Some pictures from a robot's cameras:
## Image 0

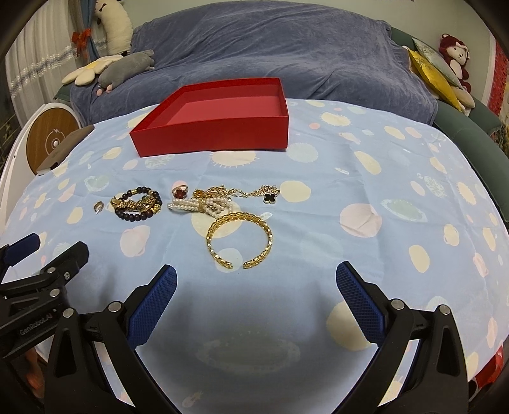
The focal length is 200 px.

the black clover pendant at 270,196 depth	210mm
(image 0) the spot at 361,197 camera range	203mm
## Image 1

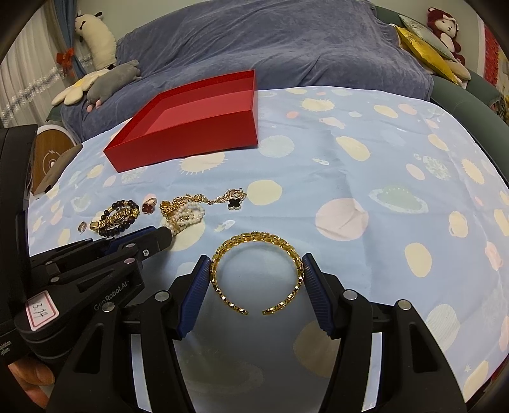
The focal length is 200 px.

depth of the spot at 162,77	799mm
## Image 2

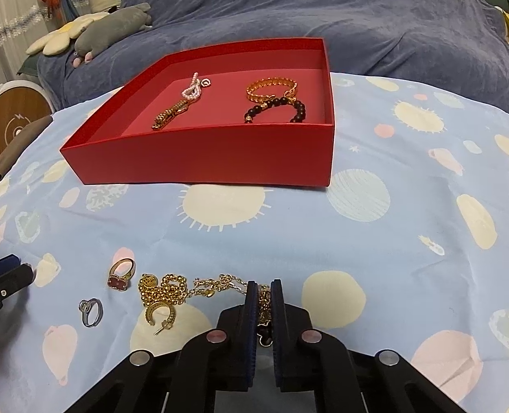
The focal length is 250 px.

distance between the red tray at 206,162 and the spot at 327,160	79mm
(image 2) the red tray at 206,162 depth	168mm
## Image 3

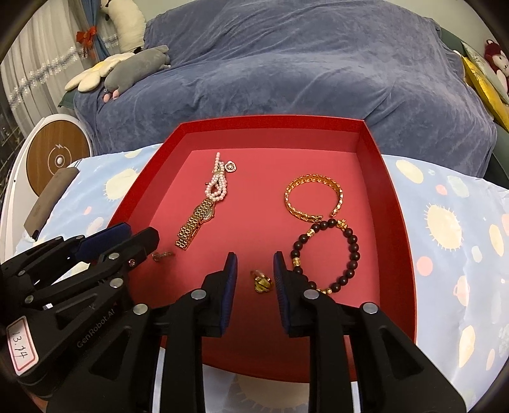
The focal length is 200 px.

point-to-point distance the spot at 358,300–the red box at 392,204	79mm
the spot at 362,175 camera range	198mm
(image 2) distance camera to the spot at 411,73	570mm
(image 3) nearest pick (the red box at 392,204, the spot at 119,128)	The red box at 392,204
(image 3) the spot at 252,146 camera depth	251mm
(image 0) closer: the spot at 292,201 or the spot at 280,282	The spot at 280,282
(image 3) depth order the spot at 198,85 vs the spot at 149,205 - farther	The spot at 198,85
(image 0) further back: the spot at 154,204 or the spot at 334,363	The spot at 154,204
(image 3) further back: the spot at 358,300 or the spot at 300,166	The spot at 300,166
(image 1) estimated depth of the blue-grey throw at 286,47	761mm
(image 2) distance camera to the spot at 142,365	60mm
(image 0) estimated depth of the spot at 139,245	172mm
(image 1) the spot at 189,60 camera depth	898mm
